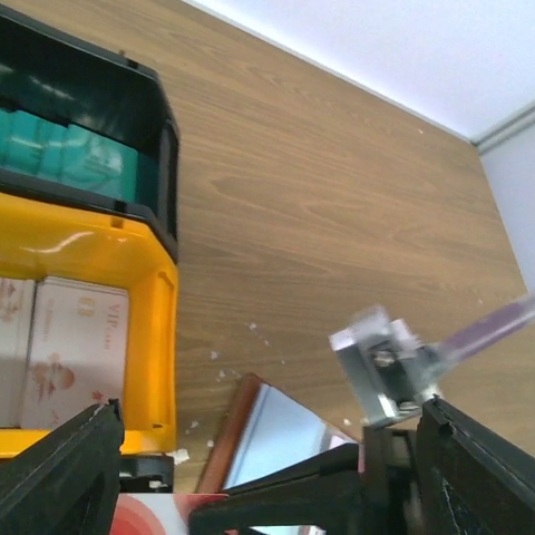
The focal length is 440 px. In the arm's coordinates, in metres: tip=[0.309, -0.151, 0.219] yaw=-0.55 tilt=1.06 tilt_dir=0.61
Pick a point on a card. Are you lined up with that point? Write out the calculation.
Card: at (79, 333)
Spot straight below the gripper: (59, 474)
Gap right in the image ≈ -0.005 m (as if seen from straight overhead; perspective puts the point's pixel right of the landing spot)
Gap up in the image ≈ 0.078 m
Image right, in the arm's axes = (cos(yaw), sin(yaw)) = (cos(-0.55), sin(-0.55)) = (0.853, -0.523)
Image up, in the arm's axes = (-sin(yaw), cos(yaw)) = (0.523, 0.853)
Move = gap right × image right + gap up × image up = -0.005 × (0.853, -0.523) + 0.078 × (0.523, 0.853) = (0.037, 0.069) m
New position = tip + move = (0.309, -0.151) + (0.037, 0.069) = (0.346, -0.082) m
Length of the move = √(0.037² + 0.069²) = 0.078 m
Lined up (within 0.02 m)? 0.078 ≥ 0.02, so no
